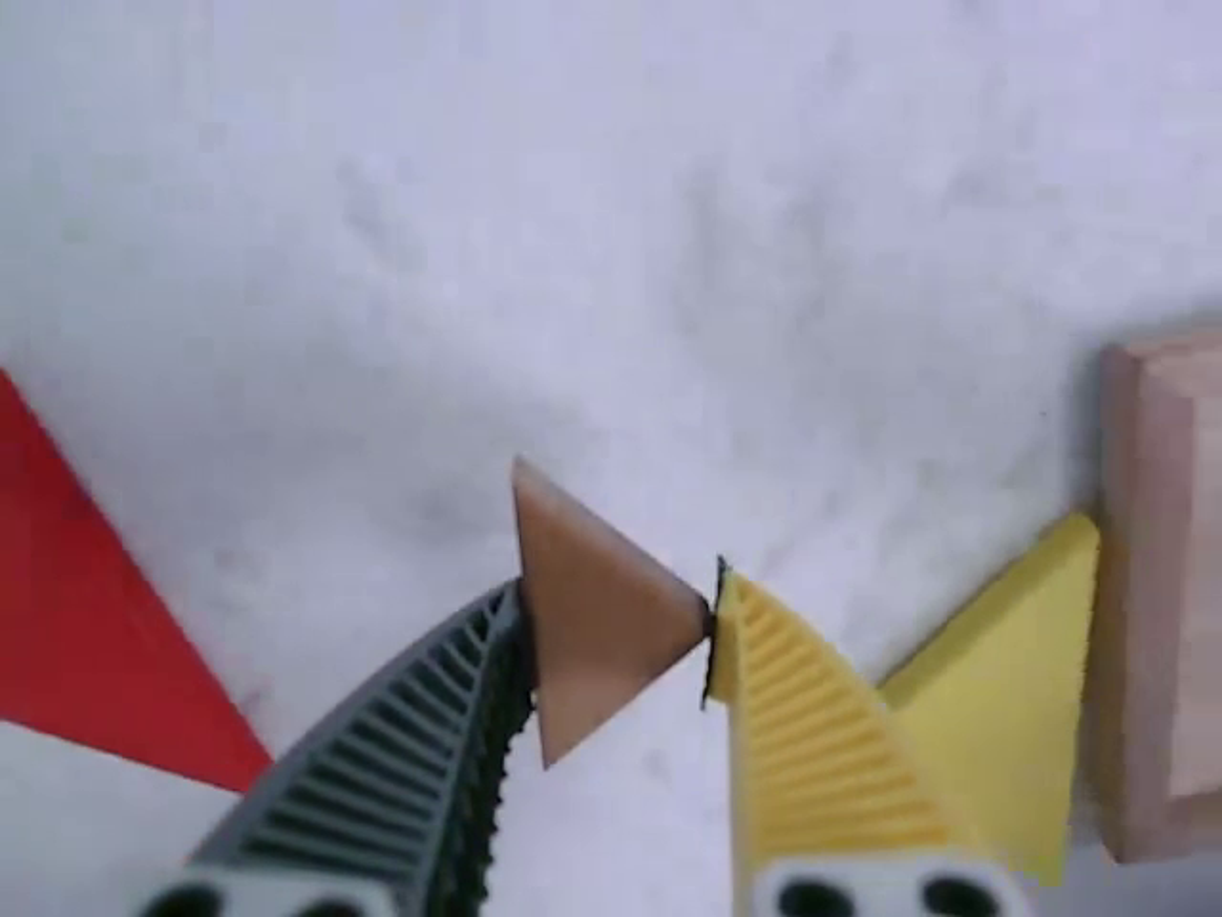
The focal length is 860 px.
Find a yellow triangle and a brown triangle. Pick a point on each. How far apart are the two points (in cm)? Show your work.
Yellow triangle: pixel (1001, 669), depth: about 16.0 cm
Brown triangle: pixel (583, 612), depth: about 11.3 cm
Offset in the image plane: about 7.8 cm
Depth offset = 16.0 - 11.3 = 4.7 cm
Straight-line distance = sqrt(offset in the image plane^2 + depth offset^2) = sqrt(7.8^2 + 4.7^2) = 9.1 cm
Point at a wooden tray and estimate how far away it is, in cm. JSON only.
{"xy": [1165, 574], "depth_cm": 15.5}
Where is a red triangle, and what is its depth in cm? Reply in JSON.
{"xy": [86, 612], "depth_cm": 15.3}
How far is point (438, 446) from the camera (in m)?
0.15
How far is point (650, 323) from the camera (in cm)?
13.5
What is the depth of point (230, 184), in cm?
12.5
